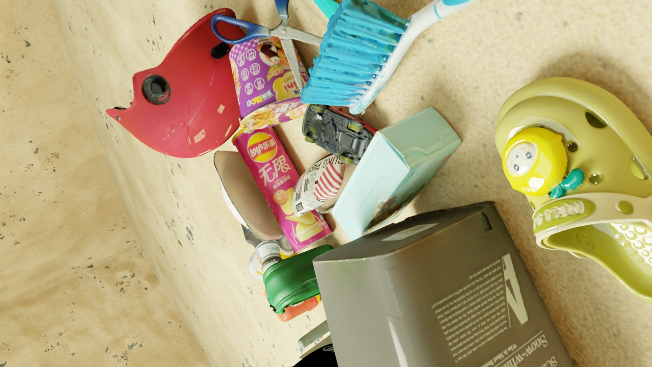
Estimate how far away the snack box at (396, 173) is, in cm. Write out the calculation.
Edge pixels: (440, 114), (341, 227)
Real size across the line of sight ≈ 16.3 cm
Apparent size = √((440 - 341)² + (227 - 114)²) = 150 px
Focal length ≈ 470 px
Depth = focal length · real size / apparent size = 470 · 16.3 / 150 = 51.1 cm
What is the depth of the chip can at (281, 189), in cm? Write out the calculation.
Edge pixels: (243, 131), (309, 245)
Real size across the line of sight ≈ 21.0 cm
Apparent size = √((309 - 243)² + (245 - 131)²) = 132 px
Depth = focal length · real size / apparent size = 470 · 21.0 / 132 = 74.8 cm
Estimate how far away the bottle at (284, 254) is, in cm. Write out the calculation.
Edge pixels: (249, 273), (288, 241)
Real size across the line of sight ≈ 9.9 cm
Apparent size = √((288 - 249)² + (273 - 241)²) = 50 px
Depth = focal length · real size / apparent size = 470 · 9.9 / 50 = 93.1 cm
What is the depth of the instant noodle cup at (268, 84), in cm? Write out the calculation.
Edge pixels: (251, 40), (276, 125)
Real size across the line of sight ≈ 11.5 cm
Apparent size = √((276 - 251)² + (125 - 40)²) = 89 px
Depth = focal length · real size / apparent size = 470 · 11.5 / 89 = 60.7 cm
